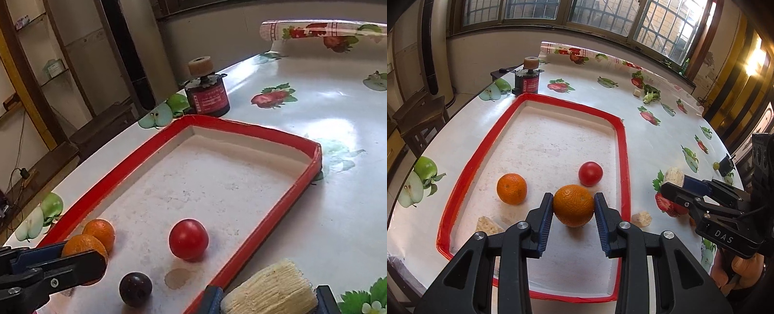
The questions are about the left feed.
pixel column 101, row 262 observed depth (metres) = 0.166
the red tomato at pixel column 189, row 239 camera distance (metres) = 0.206
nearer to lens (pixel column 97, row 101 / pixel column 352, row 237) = pixel column 352, row 237
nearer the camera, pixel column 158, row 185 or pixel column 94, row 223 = pixel column 94, row 223
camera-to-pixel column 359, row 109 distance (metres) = 0.321
